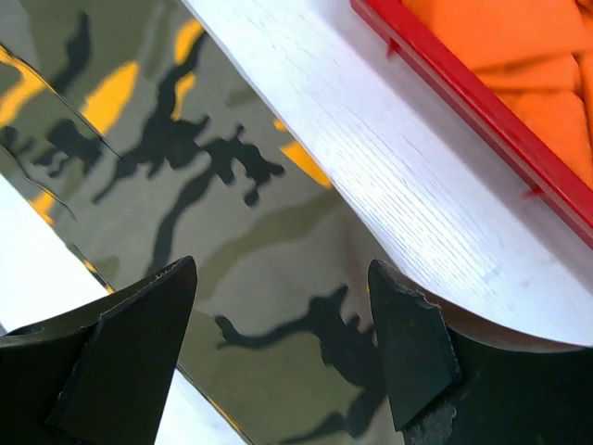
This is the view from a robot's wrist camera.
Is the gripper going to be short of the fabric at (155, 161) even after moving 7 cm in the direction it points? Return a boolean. True
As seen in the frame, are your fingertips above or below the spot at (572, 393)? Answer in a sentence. In the frame, the fingertips are above the spot at (572, 393).
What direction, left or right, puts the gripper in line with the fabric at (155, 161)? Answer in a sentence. To grasp the fabric at (155, 161), the jaws have to slide left.
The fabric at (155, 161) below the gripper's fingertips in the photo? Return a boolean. False.
